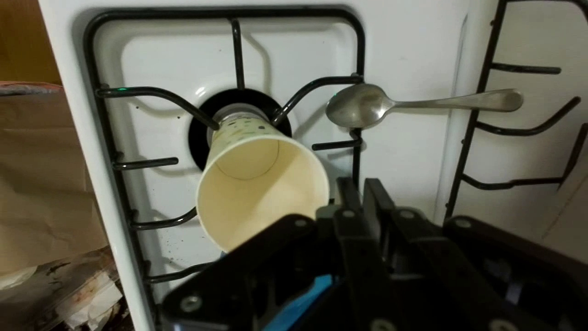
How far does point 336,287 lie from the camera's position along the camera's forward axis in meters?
0.092

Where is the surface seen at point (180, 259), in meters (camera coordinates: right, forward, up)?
(-0.126, 0.366, -0.102)

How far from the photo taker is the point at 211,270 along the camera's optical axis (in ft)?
0.315

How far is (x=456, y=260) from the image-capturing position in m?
0.094

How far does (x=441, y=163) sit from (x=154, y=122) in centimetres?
29.6

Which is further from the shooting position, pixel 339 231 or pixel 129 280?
pixel 129 280

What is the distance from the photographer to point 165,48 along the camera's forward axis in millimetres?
281

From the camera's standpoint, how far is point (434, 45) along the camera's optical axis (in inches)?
12.49

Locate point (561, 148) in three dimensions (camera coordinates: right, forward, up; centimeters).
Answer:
(28.3, 36.1, 1.9)

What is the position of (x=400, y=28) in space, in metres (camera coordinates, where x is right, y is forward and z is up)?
(0.093, 0.303, 0.124)

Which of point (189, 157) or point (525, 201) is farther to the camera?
point (525, 201)

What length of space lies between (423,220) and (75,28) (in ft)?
0.922

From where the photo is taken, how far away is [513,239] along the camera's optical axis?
0.112 meters

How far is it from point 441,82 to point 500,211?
0.549 ft

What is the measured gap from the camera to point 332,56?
0.316m

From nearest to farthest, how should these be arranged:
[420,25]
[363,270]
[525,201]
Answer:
[363,270]
[420,25]
[525,201]

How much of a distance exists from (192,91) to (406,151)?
0.724 ft

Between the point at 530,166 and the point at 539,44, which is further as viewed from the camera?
the point at 530,166

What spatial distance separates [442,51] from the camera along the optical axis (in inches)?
12.63

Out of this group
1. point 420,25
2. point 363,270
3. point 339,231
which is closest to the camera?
point 363,270

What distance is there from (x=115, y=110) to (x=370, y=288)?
0.937 ft

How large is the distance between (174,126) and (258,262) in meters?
0.240

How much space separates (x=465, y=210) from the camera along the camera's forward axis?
37.4 cm
